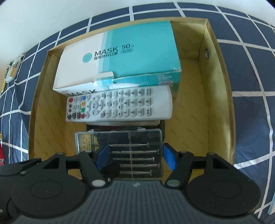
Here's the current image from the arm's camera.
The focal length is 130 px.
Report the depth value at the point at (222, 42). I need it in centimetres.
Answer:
The camera is separated from the point at (222, 42) by 23.9 centimetres.
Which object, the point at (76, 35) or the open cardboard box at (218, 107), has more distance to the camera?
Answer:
Of the point at (76, 35) and the open cardboard box at (218, 107), the one farther from the camera is the point at (76, 35).
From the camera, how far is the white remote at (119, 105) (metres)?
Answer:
From the viewpoint of this photo, the white remote at (119, 105) is 0.178 metres away.
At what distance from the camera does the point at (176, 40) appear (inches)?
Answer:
Relative to the camera, the point at (176, 40) sits at a depth of 7.9 inches.
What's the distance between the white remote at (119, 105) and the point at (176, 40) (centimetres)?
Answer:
The straight-line distance between the white remote at (119, 105) and the point at (176, 40) is 15.9 centimetres.
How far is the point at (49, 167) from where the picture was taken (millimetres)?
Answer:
From where the picture was taken, the point at (49, 167) is about 67 millimetres away.
